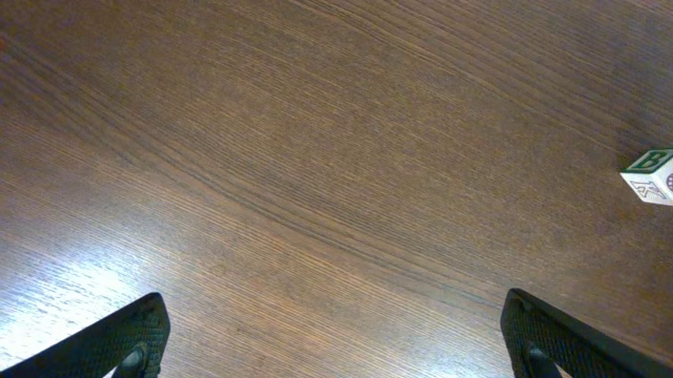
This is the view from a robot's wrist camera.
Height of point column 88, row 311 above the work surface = 0.0 centimeters.
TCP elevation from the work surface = 18.1 centimeters.
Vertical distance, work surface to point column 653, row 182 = 2.7 centimeters.
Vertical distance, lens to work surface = 27.4 centimeters.
